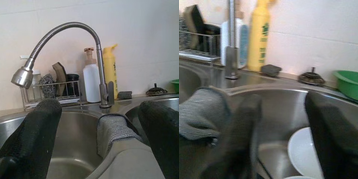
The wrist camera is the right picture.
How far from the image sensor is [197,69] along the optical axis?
16.08 inches

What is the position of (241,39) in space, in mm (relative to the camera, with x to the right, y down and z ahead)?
(-72, -135, 407)

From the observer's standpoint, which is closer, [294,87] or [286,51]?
[294,87]

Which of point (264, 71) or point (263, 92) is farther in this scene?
point (264, 71)

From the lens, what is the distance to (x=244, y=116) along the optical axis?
0.070 metres

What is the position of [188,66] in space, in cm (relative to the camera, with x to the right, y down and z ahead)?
(-22.2, -6.5, 42.0)

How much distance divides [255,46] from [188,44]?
198 mm

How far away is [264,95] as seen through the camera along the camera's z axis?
361 mm

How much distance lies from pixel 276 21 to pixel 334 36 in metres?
0.166

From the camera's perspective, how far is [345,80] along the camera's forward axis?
0.337 m

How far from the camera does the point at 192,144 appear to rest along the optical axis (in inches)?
7.99

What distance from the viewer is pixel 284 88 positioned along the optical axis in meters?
0.379

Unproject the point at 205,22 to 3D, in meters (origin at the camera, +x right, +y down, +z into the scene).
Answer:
(-0.195, -0.207, 0.464)

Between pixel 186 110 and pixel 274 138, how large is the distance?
0.785ft

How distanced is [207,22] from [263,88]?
289mm

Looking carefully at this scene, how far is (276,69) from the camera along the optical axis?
0.438m

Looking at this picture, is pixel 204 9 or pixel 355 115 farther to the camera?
pixel 204 9

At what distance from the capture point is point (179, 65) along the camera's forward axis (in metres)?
0.421

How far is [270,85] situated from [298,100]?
0.079 m

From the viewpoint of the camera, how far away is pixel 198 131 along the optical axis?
0.693 feet

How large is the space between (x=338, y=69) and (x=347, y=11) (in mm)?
153
